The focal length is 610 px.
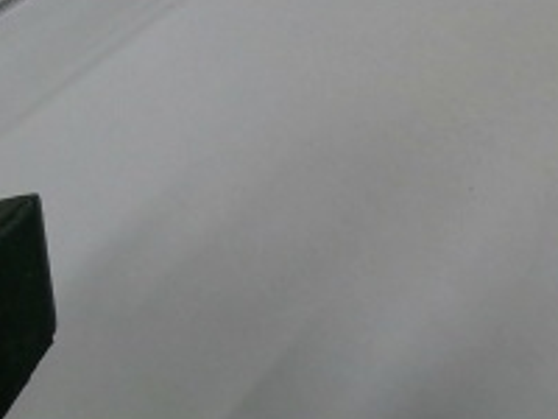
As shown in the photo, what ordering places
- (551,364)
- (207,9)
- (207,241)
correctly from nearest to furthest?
1. (551,364)
2. (207,241)
3. (207,9)

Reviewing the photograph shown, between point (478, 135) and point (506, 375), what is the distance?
0.224 ft

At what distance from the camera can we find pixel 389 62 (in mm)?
185

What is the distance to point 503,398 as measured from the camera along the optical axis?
0.134m

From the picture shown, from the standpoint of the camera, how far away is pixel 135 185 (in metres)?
0.167

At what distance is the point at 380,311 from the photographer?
146mm

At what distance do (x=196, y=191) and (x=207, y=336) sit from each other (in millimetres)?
41

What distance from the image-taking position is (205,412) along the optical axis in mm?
136

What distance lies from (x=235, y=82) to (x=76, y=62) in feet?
0.168

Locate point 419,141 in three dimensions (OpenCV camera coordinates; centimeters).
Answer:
(4.0, -1.9, 17.0)

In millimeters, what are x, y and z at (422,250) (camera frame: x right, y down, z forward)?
(37, 10, 153)

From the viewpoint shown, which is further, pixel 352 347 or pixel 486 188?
pixel 486 188

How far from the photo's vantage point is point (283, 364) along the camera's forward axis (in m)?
0.140

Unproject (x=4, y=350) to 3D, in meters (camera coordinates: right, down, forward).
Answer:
(-0.034, 0.018, 0.076)

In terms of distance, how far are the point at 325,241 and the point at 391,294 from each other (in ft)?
0.071

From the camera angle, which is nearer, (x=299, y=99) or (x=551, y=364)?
(x=551, y=364)

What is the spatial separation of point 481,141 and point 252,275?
7.5cm

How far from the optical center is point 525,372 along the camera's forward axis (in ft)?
0.447

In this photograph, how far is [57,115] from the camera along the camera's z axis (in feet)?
0.594

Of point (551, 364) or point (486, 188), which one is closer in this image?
point (551, 364)

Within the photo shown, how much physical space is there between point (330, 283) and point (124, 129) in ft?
0.249

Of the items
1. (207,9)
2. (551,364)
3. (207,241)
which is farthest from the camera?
(207,9)

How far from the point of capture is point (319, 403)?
13.5 centimetres
